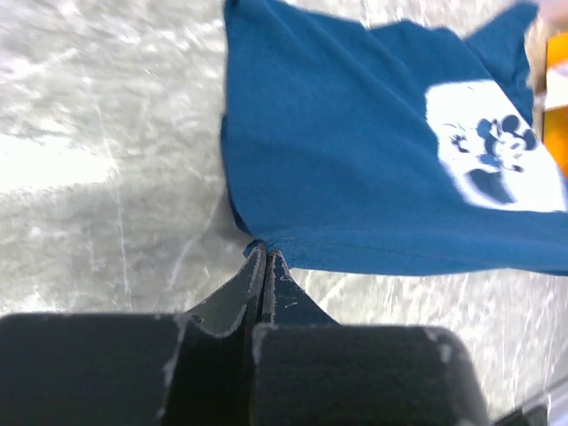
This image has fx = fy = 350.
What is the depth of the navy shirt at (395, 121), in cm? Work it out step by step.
Real span: about 30.2 cm
Opposite edges: (393, 273), (397, 23)
Apparent span = sqrt((397 - 393)^2 + (273 - 23)^2) = 250 px
Depth = focal length * real span / apparent span = 350 * 30.2 / 250 = 42.3 cm
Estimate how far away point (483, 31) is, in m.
0.51
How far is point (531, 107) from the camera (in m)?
0.58
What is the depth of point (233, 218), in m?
0.33
